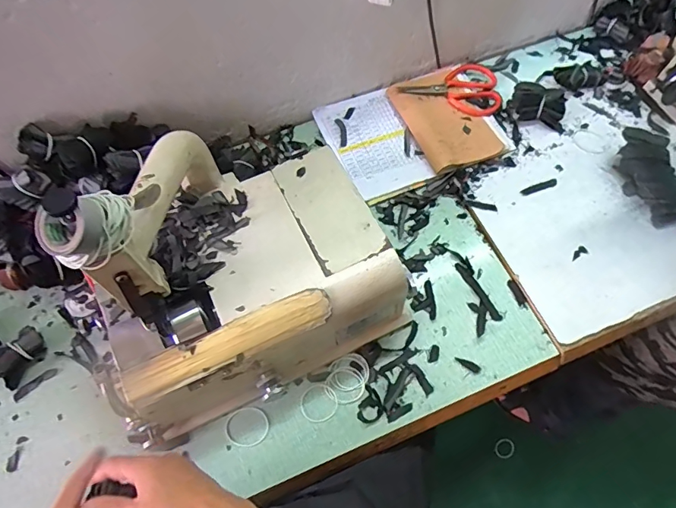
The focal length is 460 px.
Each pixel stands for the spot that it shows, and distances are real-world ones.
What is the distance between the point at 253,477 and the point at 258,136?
1.765 ft

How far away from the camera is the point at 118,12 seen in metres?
0.530

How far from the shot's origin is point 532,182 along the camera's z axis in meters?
0.758

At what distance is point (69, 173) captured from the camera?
0.607 metres

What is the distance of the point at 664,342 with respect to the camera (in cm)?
76.8

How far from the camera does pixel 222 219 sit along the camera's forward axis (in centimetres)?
56.7

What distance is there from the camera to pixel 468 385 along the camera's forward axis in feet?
2.036

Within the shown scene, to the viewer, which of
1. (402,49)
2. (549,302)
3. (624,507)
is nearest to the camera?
(549,302)

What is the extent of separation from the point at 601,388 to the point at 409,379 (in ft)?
1.844

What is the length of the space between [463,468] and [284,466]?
2.688 ft

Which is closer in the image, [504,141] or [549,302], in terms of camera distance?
[549,302]

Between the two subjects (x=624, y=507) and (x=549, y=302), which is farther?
(x=624, y=507)

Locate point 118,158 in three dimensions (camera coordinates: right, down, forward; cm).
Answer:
(-29.6, -12.8, 62.1)

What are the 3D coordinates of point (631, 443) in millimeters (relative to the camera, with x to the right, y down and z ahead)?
(775, 500, 1217)

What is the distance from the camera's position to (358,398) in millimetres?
613

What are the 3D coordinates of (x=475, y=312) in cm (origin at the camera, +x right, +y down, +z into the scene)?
(19.9, 8.4, 66.5)

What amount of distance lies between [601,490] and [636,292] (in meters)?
0.816

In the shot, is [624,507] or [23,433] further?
[624,507]

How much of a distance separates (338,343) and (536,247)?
340 mm

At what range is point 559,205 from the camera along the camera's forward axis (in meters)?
0.738

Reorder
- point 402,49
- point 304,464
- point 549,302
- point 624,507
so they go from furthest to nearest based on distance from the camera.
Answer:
1. point 624,507
2. point 402,49
3. point 549,302
4. point 304,464

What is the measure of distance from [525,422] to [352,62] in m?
1.025

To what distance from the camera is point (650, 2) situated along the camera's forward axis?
2.918 feet
